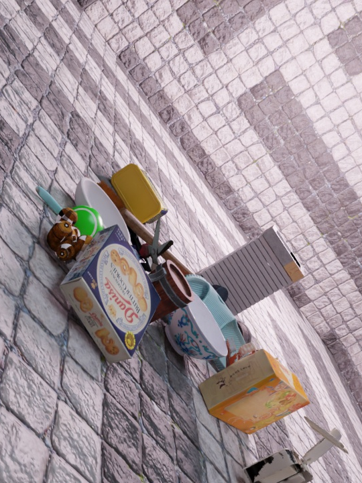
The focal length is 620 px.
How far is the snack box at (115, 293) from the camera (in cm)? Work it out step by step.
Edges: (81, 250), (140, 343)
True size across the view ≈ 15.7 cm
Size in pixels = √((140 − 81)² + (343 − 250)²) = 110 px
Distance = focal length × true size / size in pixels = 620 × 15.7 / 110 = 88.5 cm
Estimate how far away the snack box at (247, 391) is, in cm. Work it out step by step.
Edges: (210, 414), (292, 372)
True size across the view ≈ 17.7 cm
Size in pixels = √((292 − 210)² + (414 − 372)²) = 92 px
Distance = focal length × true size / size in pixels = 620 × 17.7 / 92 = 119.3 cm
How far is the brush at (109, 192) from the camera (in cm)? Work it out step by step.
Edges: (100, 179), (124, 208)
True size across the view ≈ 8.2 cm
Size in pixels = √((124 − 100)² + (208 − 179)²) = 38 px
Distance = focal length × true size / size in pixels = 620 × 8.2 / 38 = 133.8 cm
